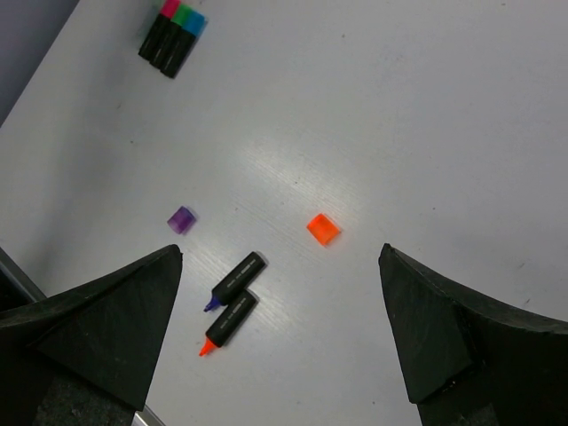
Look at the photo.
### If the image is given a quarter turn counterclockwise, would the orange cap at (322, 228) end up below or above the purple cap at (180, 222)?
Above

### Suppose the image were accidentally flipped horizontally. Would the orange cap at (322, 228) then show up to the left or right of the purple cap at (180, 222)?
Left

